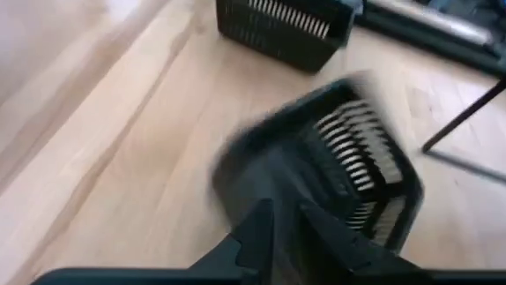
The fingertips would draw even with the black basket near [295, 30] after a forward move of twenty-four centimetres.
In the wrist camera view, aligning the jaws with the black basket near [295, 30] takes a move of three centimetres to the right and eight centimetres up.
